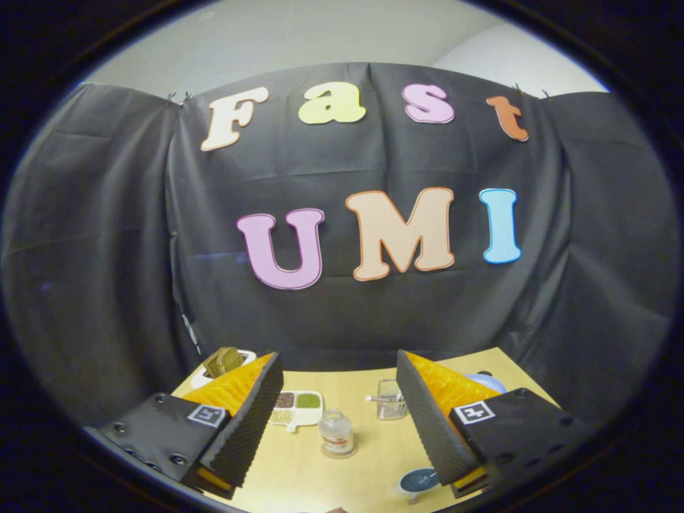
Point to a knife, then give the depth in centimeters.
not visible
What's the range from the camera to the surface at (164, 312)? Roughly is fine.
68 centimetres
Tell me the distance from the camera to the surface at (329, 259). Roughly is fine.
74 centimetres
